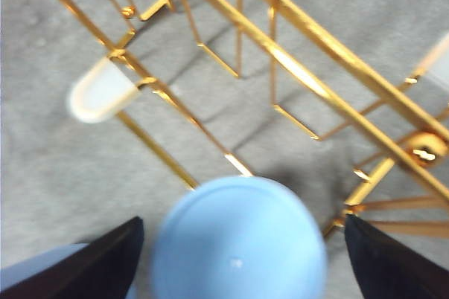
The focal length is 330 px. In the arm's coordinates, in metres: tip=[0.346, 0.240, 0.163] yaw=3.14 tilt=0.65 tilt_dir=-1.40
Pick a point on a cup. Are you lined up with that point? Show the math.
Cup: pixel (239, 259)
Where the gripper would land, going straight down: (248, 227)
Gap right in the picture ≈ -0.003 m
Gap up in the picture ≈ -0.012 m
Picture right, in the arm's axes = (cos(yaw), sin(yaw)) = (cos(3.14), sin(3.14)) = (-1.000, 0.002)
Picture up, in the arm's axes = (-sin(yaw), cos(yaw)) = (-0.002, -1.000)
Move = gap right × picture right + gap up × picture up = -0.003 × (-1.000, 0.002) + (-0.012) × (-0.002, -1.000) = (0.003, 0.012) m
Goal = tip + move = (0.346, 0.240) + (0.003, 0.012) = (0.349, 0.252) m
Length of the move = √(0.003² + 0.012²) = 0.012 m
Lined up (within 0.02 m)? 0.012 < 0.02, so yes
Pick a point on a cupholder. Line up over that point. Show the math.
Cupholder: pixel (312, 80)
Where the gripper would land, going straight down: (248, 227)
Gap right in the picture ≈ 0.023 m
Gap up in the picture ≈ 0.039 m
Picture right, in the arm's axes = (cos(yaw), sin(yaw)) = (cos(3.14), sin(3.14)) = (-1.000, 0.002)
Picture up, in the arm's axes = (-sin(yaw), cos(yaw)) = (-0.002, -1.000)
Move = gap right × picture right + gap up × picture up = 0.023 × (-1.000, 0.002) + 0.039 × (-0.002, -1.000) = (-0.023, -0.039) m
Goal = tip + move = (0.346, 0.240) + (-0.023, -0.039) = (0.323, 0.201) m
Length of the move = √((-0.023)² + (-0.039)²) = 0.045 m
Lined up already (within 0.02 m)? 0.045 ≥ 0.02, so no
